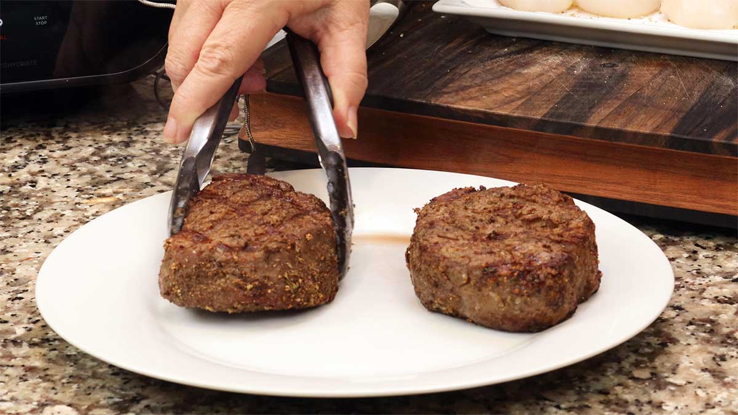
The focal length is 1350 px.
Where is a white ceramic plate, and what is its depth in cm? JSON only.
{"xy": [342, 328], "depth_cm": 57.4}
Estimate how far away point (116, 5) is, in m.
0.801
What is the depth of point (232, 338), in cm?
56.3
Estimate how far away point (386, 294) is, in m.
0.603
